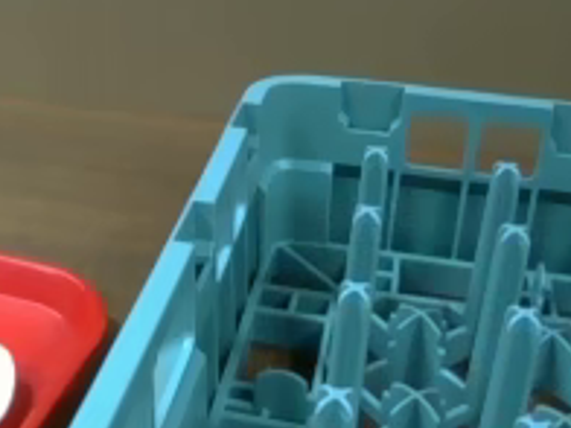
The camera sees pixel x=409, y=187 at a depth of 44 cm.
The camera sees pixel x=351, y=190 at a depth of 45 cm.
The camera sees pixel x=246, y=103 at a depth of 40 cm.
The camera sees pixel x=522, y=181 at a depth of 43 cm.
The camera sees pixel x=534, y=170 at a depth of 43 cm.
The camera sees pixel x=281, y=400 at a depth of 36 cm.
